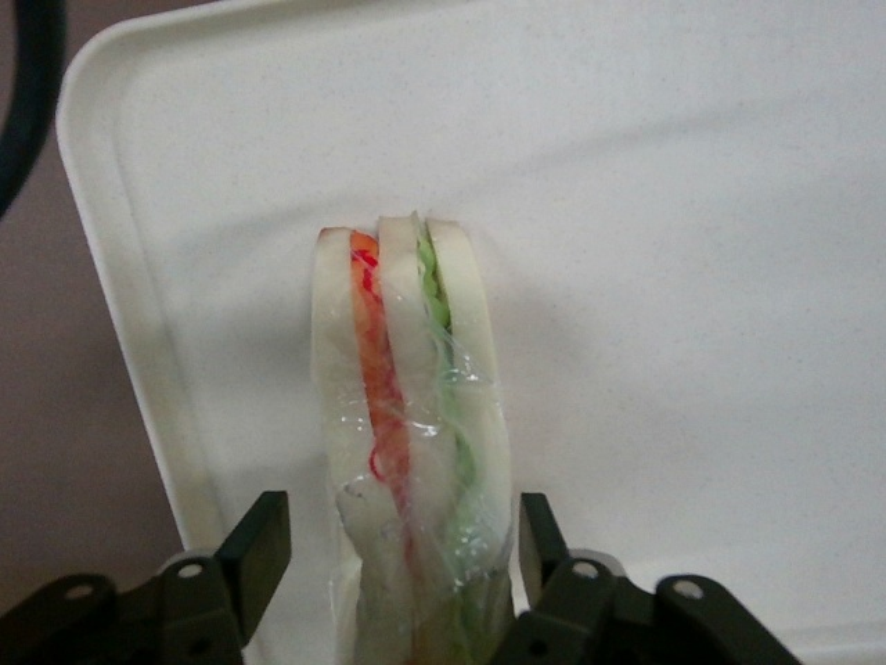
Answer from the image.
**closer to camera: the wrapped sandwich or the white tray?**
the wrapped sandwich

